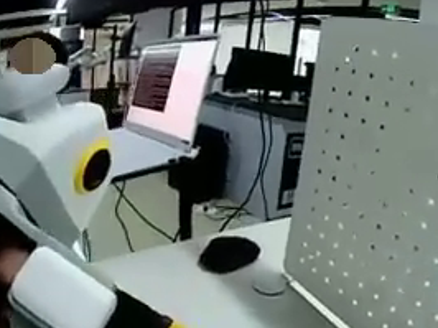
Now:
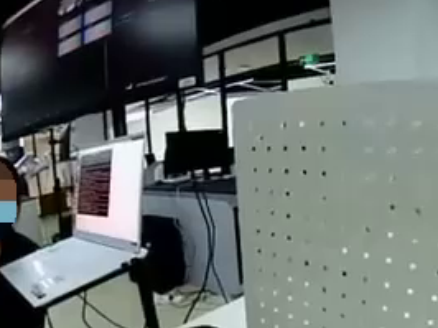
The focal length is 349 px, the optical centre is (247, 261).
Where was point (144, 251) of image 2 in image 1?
[194, 151]
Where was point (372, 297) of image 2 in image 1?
[427, 246]
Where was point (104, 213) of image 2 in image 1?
[160, 108]
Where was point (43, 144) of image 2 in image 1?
[104, 39]
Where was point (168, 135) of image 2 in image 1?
[235, 50]
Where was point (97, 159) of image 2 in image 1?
[162, 56]
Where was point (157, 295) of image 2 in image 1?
[193, 203]
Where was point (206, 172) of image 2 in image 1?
[266, 93]
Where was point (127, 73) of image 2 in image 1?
out of view
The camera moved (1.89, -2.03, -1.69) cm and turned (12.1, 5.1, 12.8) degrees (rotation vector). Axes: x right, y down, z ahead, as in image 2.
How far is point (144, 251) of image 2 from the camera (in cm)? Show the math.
Same point in image 1: (194, 151)
Lens distortion: too large to triangulate
Depth by eye ≈ 69.4 cm
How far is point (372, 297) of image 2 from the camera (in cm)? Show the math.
Same point in image 1: (427, 246)
Lens distortion: too large to triangulate
Depth by eye ≈ 34.1 cm
